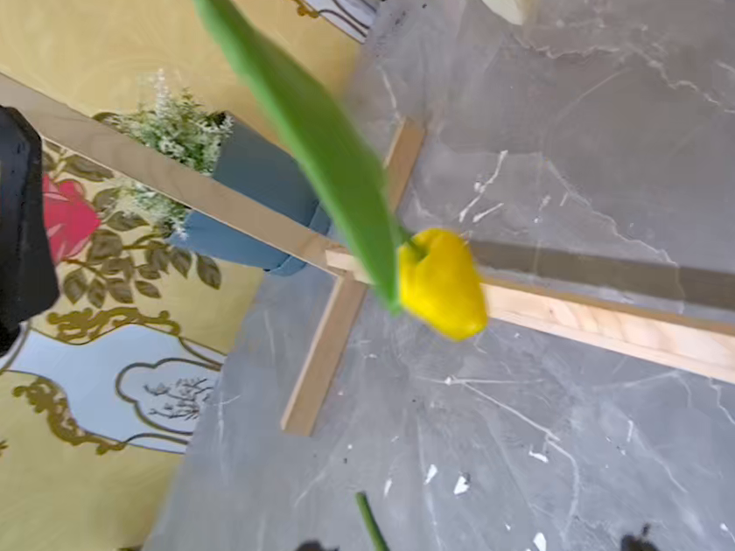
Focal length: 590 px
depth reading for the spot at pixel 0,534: 73cm.
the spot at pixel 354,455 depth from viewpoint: 45cm.
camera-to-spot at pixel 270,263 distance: 66cm.
